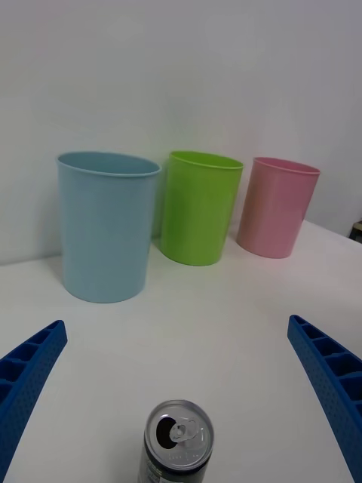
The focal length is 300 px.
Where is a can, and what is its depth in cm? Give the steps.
Pixel: (177, 445)
Opposite edges: (144, 439), (212, 447)
Size in the image = sqrt((212 - 144)^2 + (447 - 439)^2) = 68 px
Real size: about 5.0 cm
Distance from the camera = focal length * real size / size in the image = 300 * 5.0 / 68 = 22.1 cm
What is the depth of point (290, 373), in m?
0.414
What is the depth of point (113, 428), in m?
0.315
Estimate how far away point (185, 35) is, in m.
0.582
